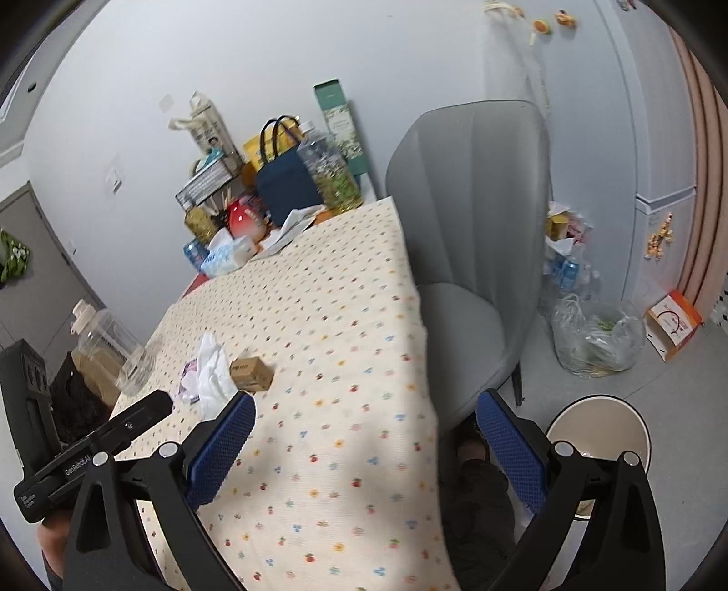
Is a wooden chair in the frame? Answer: No
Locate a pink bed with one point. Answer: No pink bed in view, so I can't say.
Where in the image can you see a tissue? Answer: [212, 378]
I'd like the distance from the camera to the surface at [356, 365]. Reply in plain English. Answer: Measured from the camera, the surface at [356, 365] is 26.9 centimeters away.
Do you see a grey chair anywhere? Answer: Yes
